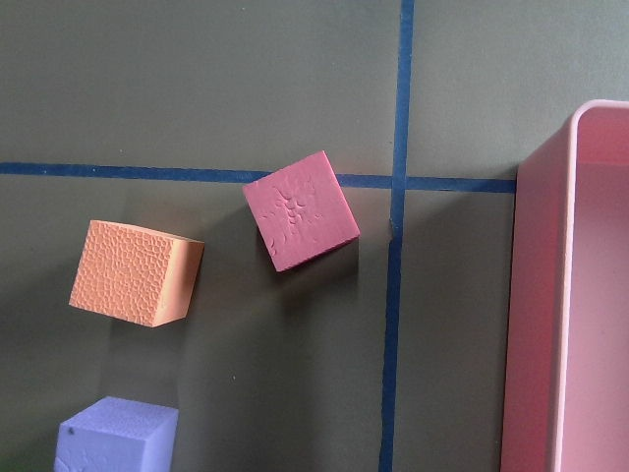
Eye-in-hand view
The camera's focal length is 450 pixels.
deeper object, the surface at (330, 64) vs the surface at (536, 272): The surface at (330, 64)
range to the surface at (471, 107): 14 inches
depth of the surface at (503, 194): 13 inches
